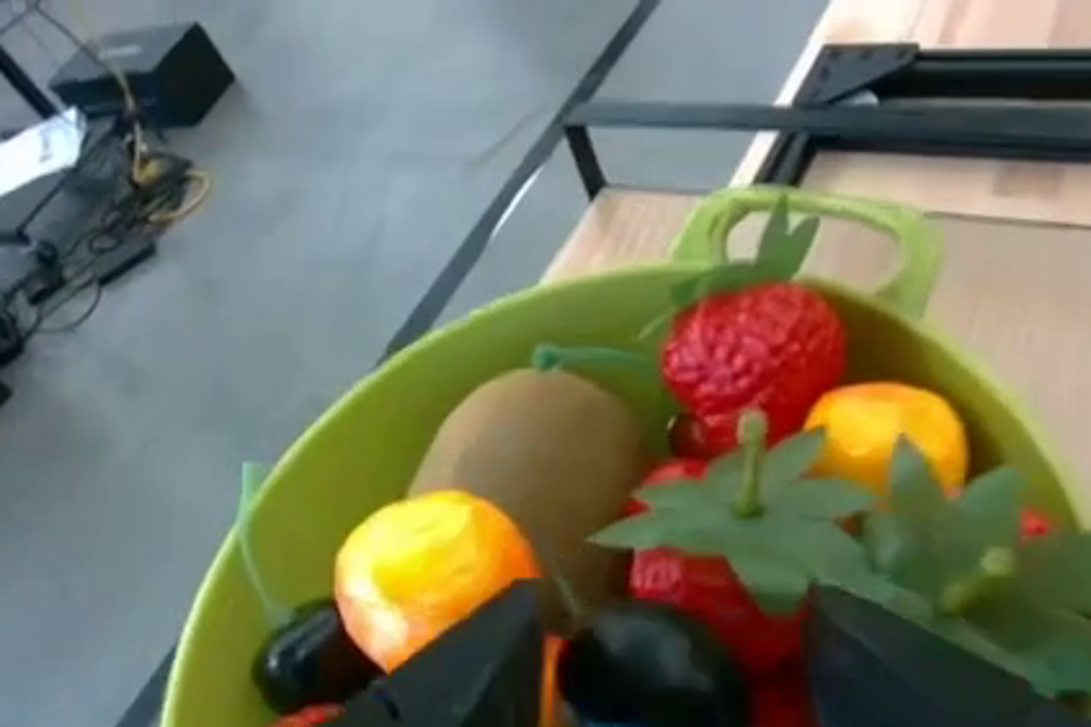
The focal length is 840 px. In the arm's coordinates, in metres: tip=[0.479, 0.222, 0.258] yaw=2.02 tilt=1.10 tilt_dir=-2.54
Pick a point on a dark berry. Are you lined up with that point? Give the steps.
Dark berry: at (651, 692)
Spot straight below the gripper: (678, 617)
Gap right in the image: about -0.002 m
Gap up in the image: about -0.013 m
Image right, in the arm's axes = (cos(yaw), sin(yaw)) = (cos(2.02), sin(2.02)) = (-0.434, 0.901)
Image up, in the arm's axes = (-sin(yaw), cos(yaw)) = (-0.901, -0.434)
Move = gap right * image right + gap up * image up = -0.002 * (-0.434, 0.901) + (-0.013) * (-0.901, -0.434) = (0.013, 0.004) m
Goal = tip + move = (0.479, 0.222) + (0.013, 0.004) = (0.492, 0.226) m
Distance to move = sqrt(0.013^2 + 0.004^2) = 0.014 m
Lined up (within 0.02 m)? 0.014 < 0.02, so yes
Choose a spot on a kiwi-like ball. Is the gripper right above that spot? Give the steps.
Kiwi-like ball: at (530, 465)
Spot straight below the gripper: (678, 617)
Gap right in the image: about -0.027 m
Gap up in the image: about 0.043 m
Image right, in the arm's axes = (cos(yaw), sin(yaw)) = (cos(2.02), sin(2.02)) = (-0.434, 0.901)
Image up, in the arm's axes = (-sin(yaw), cos(yaw)) = (-0.901, -0.434)
Move = gap right * image right + gap up * image up = -0.027 * (-0.434, 0.901) + 0.043 * (-0.901, -0.434) = (-0.027, -0.043) m
Goal = tip + move = (0.479, 0.222) + (-0.027, -0.043) = (0.452, 0.179) m
Distance to move = sqrt((-0.027)^2 + (-0.043)^2) = 0.051 m
Lined up (within 0.02 m)? 0.051 >= 0.02, so no
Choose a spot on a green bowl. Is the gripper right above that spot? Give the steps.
Green bowl: at (297, 542)
Spot straight below the gripper: (678, 617)
Gap right in the image: about -0.078 m
Gap up in the image: about 0.041 m
Image right, in the arm's axes = (cos(yaw), sin(yaw)) = (cos(2.02), sin(2.02)) = (-0.434, 0.901)
Image up, in the arm's axes = (-sin(yaw), cos(yaw)) = (-0.901, -0.434)
Move = gap right * image right + gap up * image up = -0.078 * (-0.434, 0.901) + 0.041 * (-0.901, -0.434) = (-0.003, -0.088) m
Goal = tip + move = (0.479, 0.222) + (-0.003, -0.088) = (0.476, 0.134) m
Distance to move = sqrt((-0.003)^2 + (-0.088)^2) = 0.088 m
Lined up (within 0.02 m)? 0.088 >= 0.02, so no
